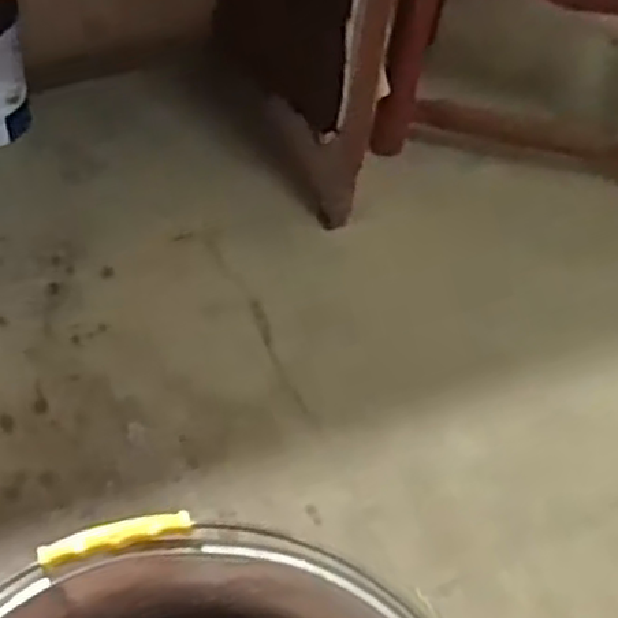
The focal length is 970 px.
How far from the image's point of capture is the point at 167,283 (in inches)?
42.19

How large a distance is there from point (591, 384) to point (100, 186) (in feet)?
1.987

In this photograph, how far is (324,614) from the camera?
0.633 metres

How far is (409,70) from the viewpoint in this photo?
117.6cm

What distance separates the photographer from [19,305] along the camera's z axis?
3.444 feet

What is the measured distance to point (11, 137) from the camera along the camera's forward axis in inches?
47.38

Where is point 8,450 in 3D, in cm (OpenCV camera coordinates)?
(-29.6, 13.9, 92.8)

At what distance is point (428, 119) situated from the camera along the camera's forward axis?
125.5 cm

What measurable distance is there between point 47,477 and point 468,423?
430 millimetres

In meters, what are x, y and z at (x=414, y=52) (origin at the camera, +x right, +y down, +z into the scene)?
(0.120, -0.296, 1.155)

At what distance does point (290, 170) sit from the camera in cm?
115.9

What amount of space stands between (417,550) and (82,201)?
1.872ft

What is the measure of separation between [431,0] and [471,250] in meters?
0.279

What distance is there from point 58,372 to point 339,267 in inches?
13.49

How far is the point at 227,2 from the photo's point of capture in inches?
49.16

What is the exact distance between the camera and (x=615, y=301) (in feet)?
3.697

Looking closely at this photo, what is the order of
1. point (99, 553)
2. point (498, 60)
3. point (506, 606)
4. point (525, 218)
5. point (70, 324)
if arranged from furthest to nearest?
point (498, 60) > point (525, 218) > point (70, 324) > point (506, 606) > point (99, 553)

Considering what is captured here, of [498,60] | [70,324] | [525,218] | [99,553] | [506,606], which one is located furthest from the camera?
[498,60]

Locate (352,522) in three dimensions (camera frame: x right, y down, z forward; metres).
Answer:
(0.040, 0.202, 0.915)

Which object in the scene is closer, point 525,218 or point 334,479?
point 334,479

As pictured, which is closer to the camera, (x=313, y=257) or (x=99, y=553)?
(x=99, y=553)

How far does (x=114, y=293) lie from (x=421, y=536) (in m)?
0.423

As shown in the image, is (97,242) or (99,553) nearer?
(99,553)
